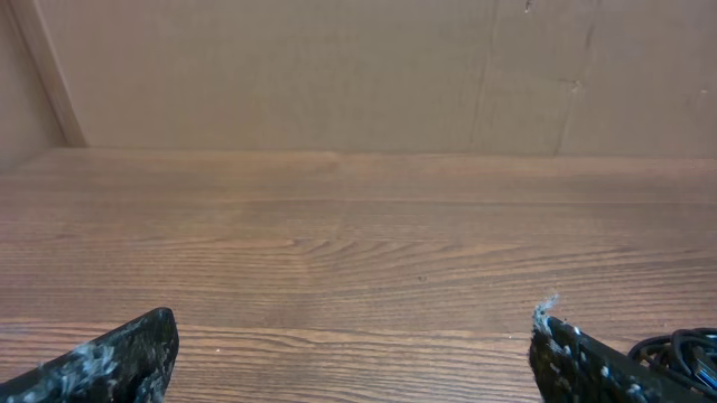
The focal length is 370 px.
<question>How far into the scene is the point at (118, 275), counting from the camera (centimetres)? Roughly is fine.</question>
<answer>36 centimetres</answer>
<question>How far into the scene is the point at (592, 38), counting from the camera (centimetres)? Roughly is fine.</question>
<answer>53 centimetres</answer>
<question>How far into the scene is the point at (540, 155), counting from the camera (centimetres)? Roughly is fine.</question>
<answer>61 centimetres</answer>
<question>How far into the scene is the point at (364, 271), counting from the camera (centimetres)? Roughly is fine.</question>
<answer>36 centimetres</answer>
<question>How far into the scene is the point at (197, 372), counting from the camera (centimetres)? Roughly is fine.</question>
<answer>27 centimetres</answer>
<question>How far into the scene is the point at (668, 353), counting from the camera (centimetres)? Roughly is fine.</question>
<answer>26 centimetres</answer>
